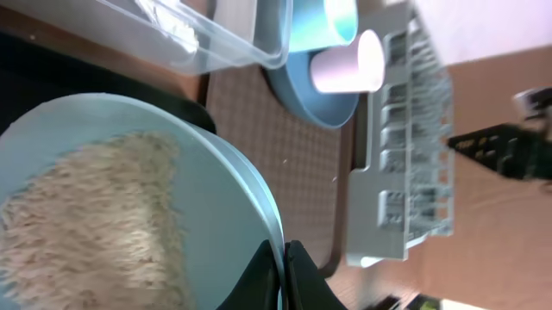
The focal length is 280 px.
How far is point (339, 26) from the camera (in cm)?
32.4
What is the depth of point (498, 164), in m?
0.37
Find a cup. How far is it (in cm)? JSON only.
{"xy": [348, 67], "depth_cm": 35.5}
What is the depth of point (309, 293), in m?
0.06
